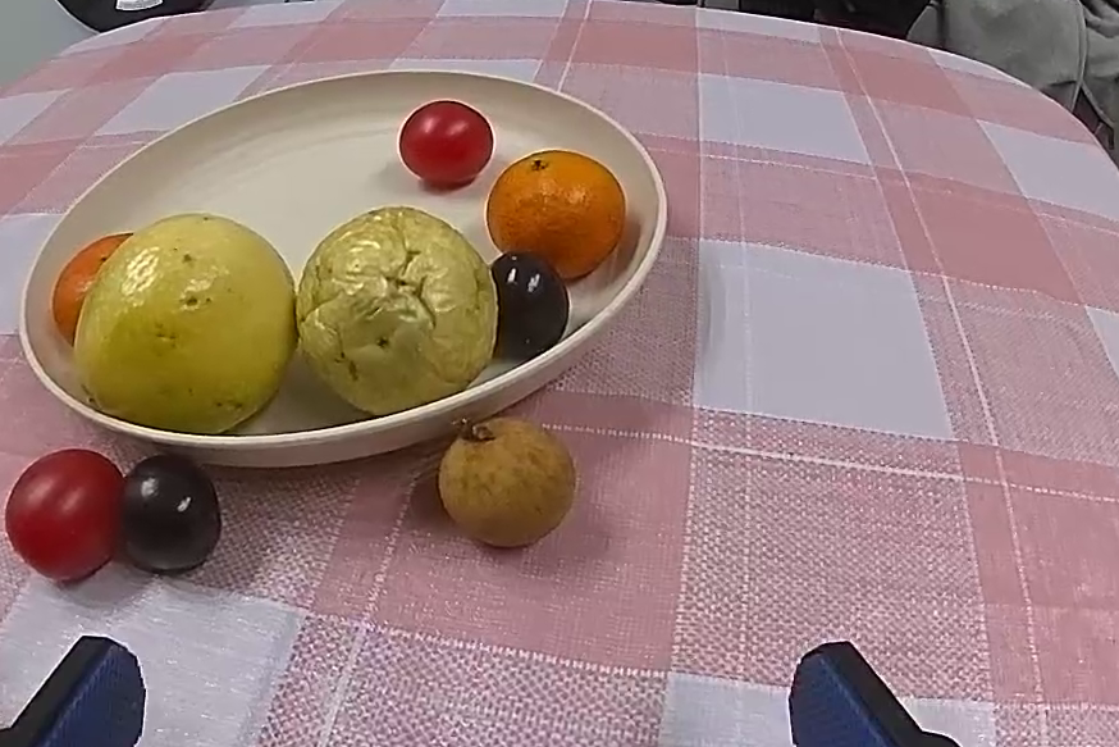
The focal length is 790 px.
Query: Would the red tomato at pixel (63, 506) have to shift left in the image to move horizontally toward the small brownish-yellow fruit at pixel (505, 477)?
Result: No
Query: Would the left arm have the shorter reach to the plate at pixel (298, 159), if arms stood at the photo's left and right edges?
Result: Yes
Query: If the red tomato at pixel (63, 506) stays put and the small brownish-yellow fruit at pixel (505, 477) is nudged so they touch, which way is the small brownish-yellow fruit at pixel (505, 477) nudged, left or right, as the camera sees it?
Result: Left
